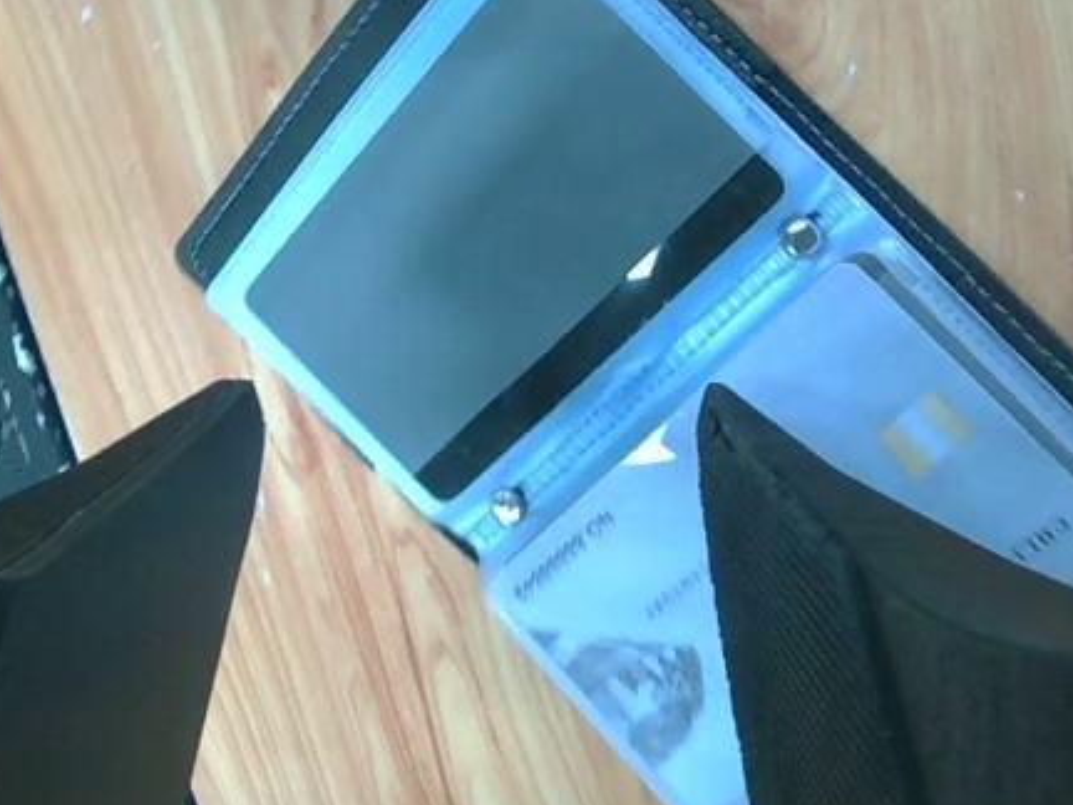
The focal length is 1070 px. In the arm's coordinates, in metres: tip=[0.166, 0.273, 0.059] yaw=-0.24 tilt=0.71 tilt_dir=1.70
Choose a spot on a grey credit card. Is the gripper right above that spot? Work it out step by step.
Grey credit card: at (850, 371)
Where the gripper would land: (533, 345)
Gap right in the image ≈ 0.051 m
Gap up in the image ≈ 0.002 m
Image right, in the arm's axes = (cos(yaw), sin(yaw)) = (cos(-0.24), sin(-0.24)) = (0.971, -0.238)
Image up, in the arm's axes = (-sin(yaw), cos(yaw)) = (0.238, 0.971)
Move = gap right × image right + gap up × image up = 0.051 × (0.971, -0.238) + 0.002 × (0.238, 0.971) = (0.050, -0.010) m
Target = tip + move = (0.166, 0.273) + (0.050, -0.010) = (0.216, 0.263) m
Length of the move = √(0.050² + (-0.010)²) = 0.051 m
Lined up (within 0.02 m)? 0.051 ≥ 0.02, so no
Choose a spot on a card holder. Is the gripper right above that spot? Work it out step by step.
Card holder: at (545, 224)
Where the gripper would land: (533, 345)
Gap right in the image ≈ 0.003 m
Gap up in the image ≈ 0.020 m
Image right, in the arm's axes = (cos(yaw), sin(yaw)) = (cos(-0.24), sin(-0.24)) = (0.971, -0.238)
Image up, in the arm's axes = (-sin(yaw), cos(yaw)) = (0.238, 0.971)
Move = gap right × image right + gap up × image up = 0.003 × (0.971, -0.238) + 0.020 × (0.238, 0.971) = (0.008, 0.019) m
Target = tip + move = (0.166, 0.273) + (0.008, 0.019) = (0.174, 0.292) m
Length of the move = √(0.008² + 0.019²) = 0.021 m
Lined up (within 0.02 m)? 0.021 ≥ 0.02, so no
